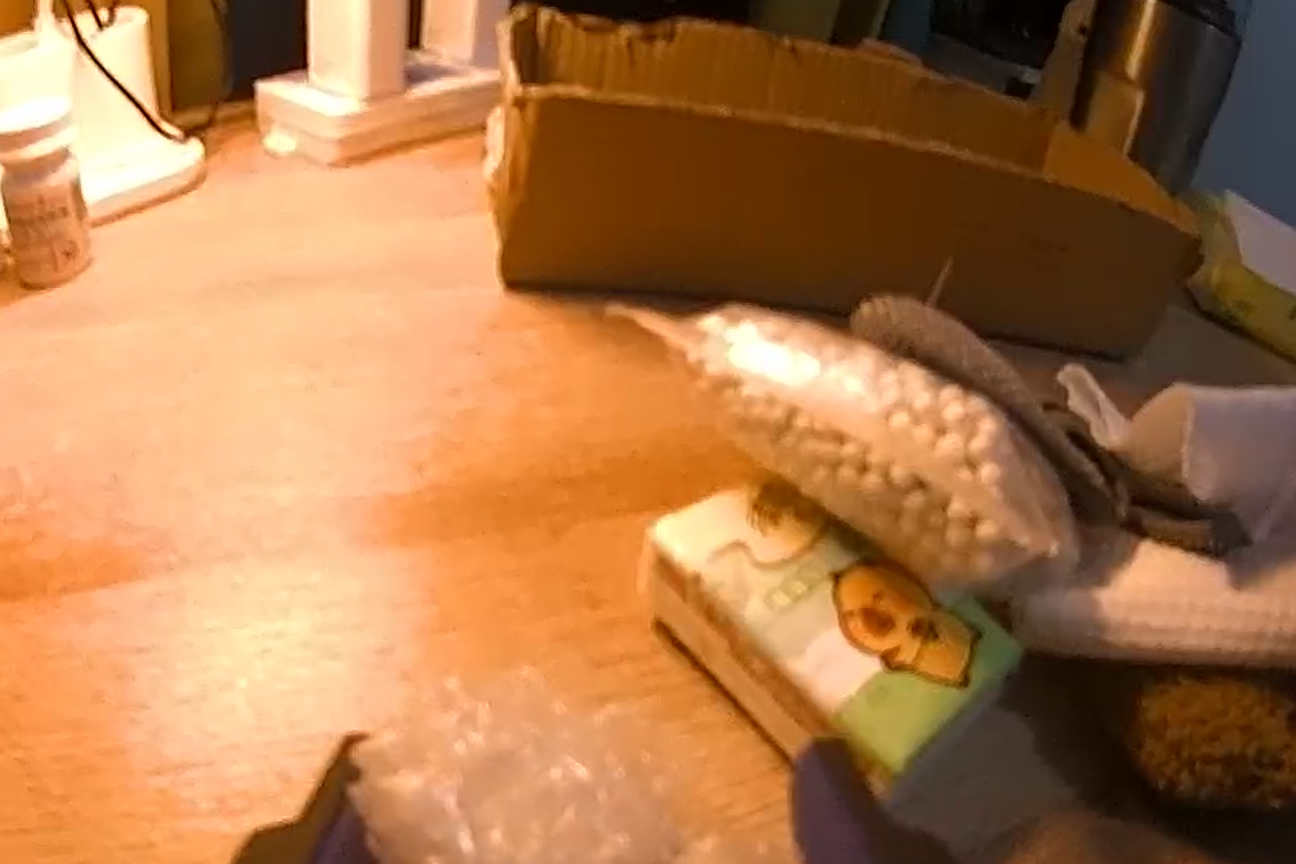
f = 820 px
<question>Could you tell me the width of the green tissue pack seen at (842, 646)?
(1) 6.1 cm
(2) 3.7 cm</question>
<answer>(2)</answer>
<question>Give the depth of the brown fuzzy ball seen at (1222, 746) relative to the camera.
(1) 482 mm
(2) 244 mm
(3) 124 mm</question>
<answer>(3)</answer>
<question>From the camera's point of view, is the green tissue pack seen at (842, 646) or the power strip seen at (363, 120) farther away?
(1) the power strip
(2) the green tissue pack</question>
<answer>(1)</answer>
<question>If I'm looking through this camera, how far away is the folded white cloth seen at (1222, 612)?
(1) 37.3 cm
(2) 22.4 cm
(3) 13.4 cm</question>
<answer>(3)</answer>
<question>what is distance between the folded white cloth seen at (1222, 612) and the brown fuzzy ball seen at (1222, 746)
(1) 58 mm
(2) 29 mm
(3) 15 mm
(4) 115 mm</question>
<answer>(2)</answer>
